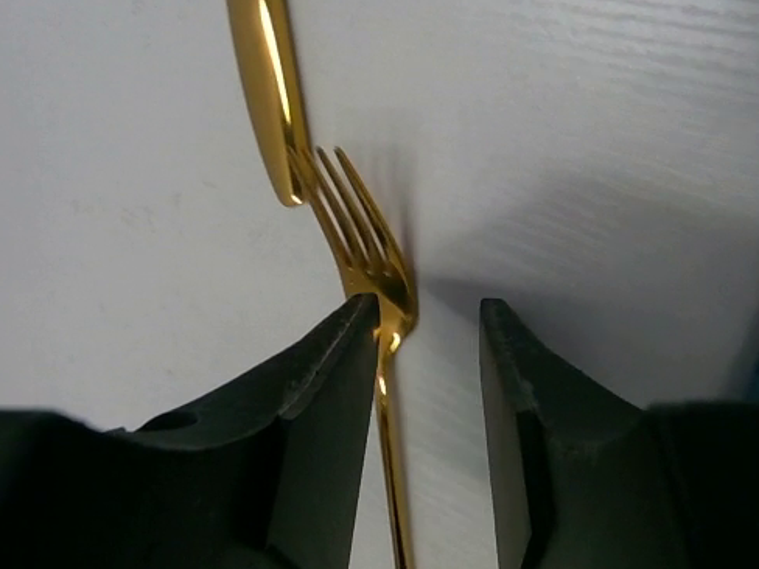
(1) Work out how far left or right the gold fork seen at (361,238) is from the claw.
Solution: left 1.8 cm
